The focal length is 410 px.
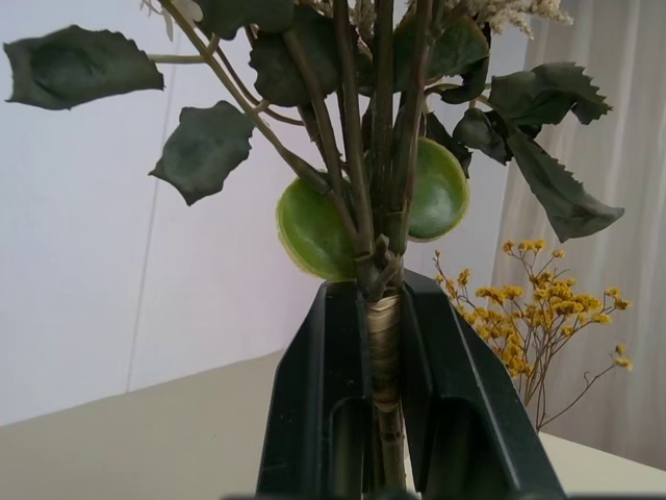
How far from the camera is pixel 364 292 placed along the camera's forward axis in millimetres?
86

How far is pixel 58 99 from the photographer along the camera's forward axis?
8.2cm

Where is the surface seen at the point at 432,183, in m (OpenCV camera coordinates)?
(0.022, -0.015, 0.093)

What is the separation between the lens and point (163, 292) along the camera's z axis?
66.0 cm

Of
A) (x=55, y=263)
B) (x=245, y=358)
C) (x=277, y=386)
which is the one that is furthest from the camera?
(x=245, y=358)

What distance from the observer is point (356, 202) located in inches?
3.32

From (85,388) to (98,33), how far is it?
0.61m

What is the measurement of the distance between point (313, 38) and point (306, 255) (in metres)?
0.04

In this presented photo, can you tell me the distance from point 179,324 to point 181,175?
66.4cm

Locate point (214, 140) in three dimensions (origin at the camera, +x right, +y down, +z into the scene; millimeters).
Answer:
(-27, -25, 93)

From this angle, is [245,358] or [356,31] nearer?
[356,31]

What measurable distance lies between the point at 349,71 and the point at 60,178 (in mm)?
538

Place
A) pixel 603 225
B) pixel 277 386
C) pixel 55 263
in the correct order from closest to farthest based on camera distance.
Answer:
pixel 277 386, pixel 603 225, pixel 55 263

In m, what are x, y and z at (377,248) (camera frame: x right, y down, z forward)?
(0.009, -0.001, 0.086)

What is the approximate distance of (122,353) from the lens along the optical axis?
60.7 cm

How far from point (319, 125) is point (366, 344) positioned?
0.05 meters

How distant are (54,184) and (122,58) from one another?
50.3cm

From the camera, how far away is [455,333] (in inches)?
2.81

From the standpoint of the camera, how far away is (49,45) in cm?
7.9

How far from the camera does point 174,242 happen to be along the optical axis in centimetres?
66.4

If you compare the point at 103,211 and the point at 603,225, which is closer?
the point at 603,225

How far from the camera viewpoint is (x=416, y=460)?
70mm

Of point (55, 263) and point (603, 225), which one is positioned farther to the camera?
point (55, 263)
